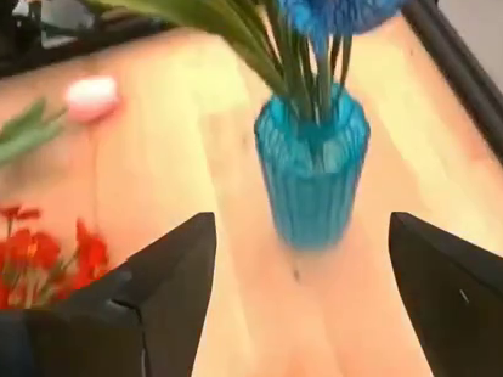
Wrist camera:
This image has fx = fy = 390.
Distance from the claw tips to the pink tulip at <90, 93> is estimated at 0.277 m.
